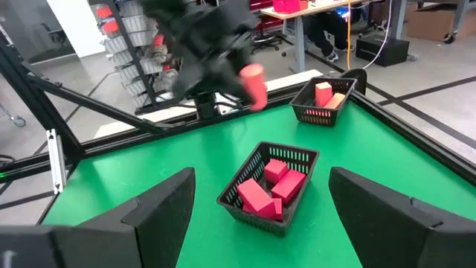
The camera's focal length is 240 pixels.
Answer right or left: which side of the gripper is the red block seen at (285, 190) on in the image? right
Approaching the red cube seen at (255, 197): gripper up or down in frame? down
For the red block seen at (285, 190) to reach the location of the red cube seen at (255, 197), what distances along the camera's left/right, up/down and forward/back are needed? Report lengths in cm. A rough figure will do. 5 to the left, then 0 down, then 4 back
